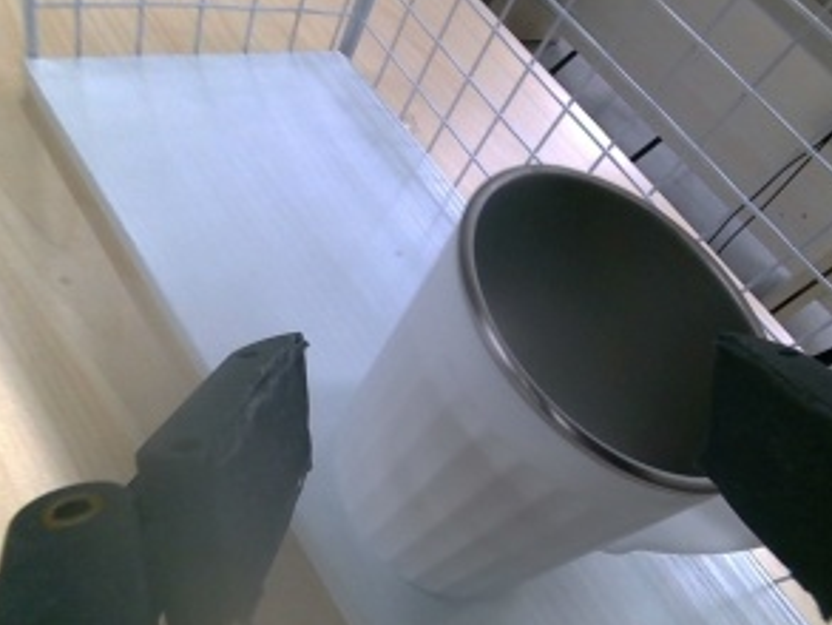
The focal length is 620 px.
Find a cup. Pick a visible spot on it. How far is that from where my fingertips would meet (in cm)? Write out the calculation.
Where the fingertips would meet: at (502, 370), depth ~ 11.2 cm
Cup: at (523, 436), depth ~ 11.5 cm
Ahead = object depth - fingertip depth = 11.5 - 11.2 = 0.3 cm
Right of the fingertips ~ 0.4 cm
Down from the fingertips ~ 1.2 cm
Distance = sqrt(ahead**2 + right**2 + down**2) = sqrt(0.3**2 + 0.4**2 + 1.2**2) = 1.3 cm
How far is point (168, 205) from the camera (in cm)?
22.5
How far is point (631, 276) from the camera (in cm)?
17.5
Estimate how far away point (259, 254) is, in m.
0.231
